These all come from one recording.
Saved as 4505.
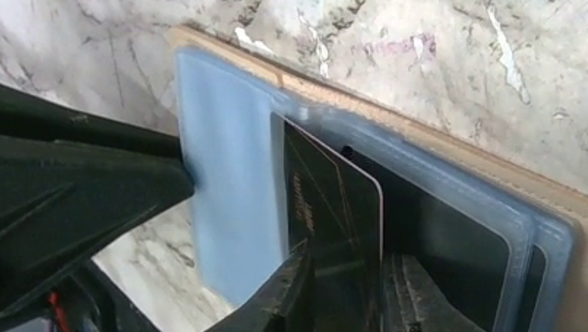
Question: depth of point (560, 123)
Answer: 11.5 centimeters

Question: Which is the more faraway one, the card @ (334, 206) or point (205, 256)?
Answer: point (205, 256)

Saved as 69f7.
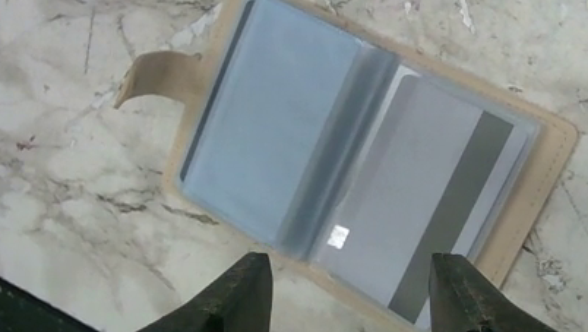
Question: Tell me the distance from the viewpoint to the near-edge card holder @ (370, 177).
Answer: 25.0 centimeters

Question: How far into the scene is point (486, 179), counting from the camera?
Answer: 22.8 centimeters

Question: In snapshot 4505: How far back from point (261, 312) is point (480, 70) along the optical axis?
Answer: 2.2 centimeters

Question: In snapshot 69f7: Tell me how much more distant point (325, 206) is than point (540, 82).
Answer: 3.5 centimeters

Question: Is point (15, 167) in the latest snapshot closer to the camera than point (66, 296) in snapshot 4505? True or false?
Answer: true

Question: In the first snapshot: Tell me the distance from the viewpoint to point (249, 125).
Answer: 18.7 centimeters

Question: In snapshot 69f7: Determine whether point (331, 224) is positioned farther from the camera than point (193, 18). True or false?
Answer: false

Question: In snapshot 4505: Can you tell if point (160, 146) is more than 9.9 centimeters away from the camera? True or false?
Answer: true

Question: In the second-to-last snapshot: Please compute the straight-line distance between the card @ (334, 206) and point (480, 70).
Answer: 5.4 centimeters

